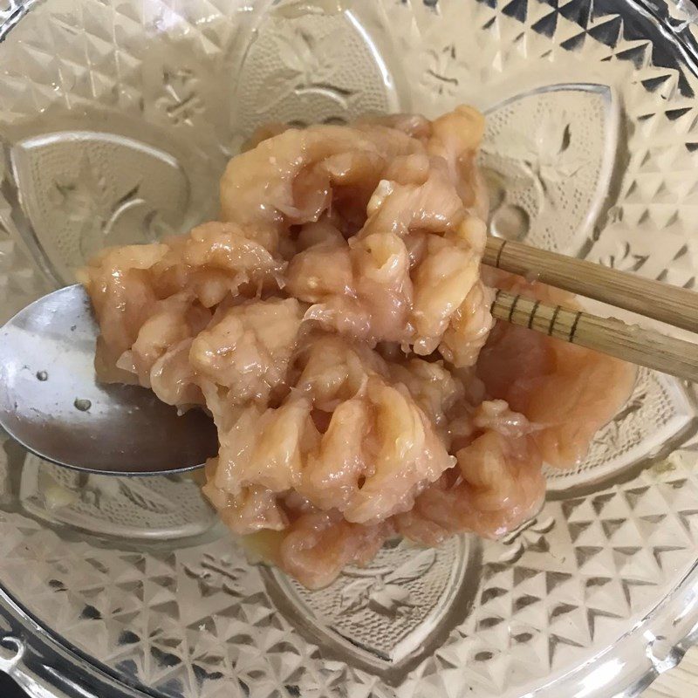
Before the grasp: does the raw chicken meat @ (351, 346) fit within a 21 centimetres grip aperture? Return a boolean.
Answer: True
